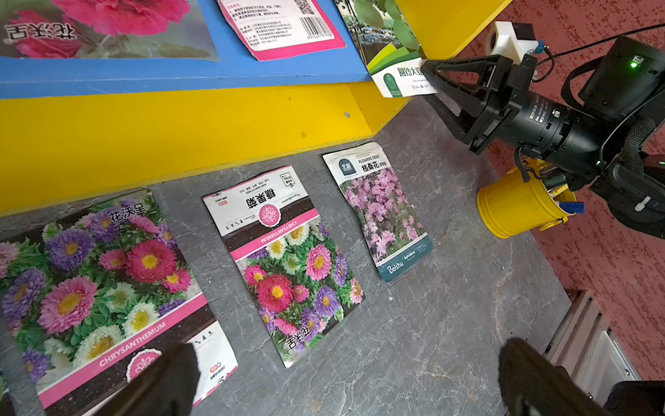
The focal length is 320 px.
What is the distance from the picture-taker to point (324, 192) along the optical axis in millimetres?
402

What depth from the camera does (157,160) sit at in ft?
1.013

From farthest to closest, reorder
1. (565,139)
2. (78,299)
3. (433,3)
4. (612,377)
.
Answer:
(612,377), (433,3), (565,139), (78,299)

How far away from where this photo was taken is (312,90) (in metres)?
0.436

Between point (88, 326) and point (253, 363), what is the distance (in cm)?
12.9

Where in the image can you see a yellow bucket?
(509, 204)

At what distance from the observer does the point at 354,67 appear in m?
0.288

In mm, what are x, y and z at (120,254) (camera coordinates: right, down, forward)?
(-174, 34, 274)

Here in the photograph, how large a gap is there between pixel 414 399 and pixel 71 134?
414mm

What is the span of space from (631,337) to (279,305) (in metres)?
0.681

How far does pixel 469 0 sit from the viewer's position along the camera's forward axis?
1.021ft

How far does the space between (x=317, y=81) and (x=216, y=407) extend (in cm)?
26.4

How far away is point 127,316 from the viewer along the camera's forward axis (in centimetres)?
26.3

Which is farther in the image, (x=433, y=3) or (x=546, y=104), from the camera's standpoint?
(x=433, y=3)

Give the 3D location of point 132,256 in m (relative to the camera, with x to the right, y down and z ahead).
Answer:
(-0.166, 0.036, 0.278)

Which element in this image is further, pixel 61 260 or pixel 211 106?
pixel 211 106

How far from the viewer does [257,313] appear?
314 millimetres

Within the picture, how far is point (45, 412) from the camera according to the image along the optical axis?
0.748ft
